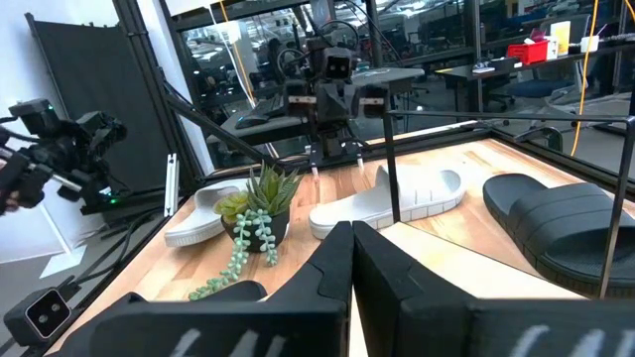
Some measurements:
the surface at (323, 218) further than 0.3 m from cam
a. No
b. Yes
b
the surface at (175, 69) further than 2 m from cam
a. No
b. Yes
b
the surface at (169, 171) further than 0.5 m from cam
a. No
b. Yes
b
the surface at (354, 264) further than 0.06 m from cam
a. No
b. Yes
b
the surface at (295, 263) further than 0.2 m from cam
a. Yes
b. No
a
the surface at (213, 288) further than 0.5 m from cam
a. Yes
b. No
b
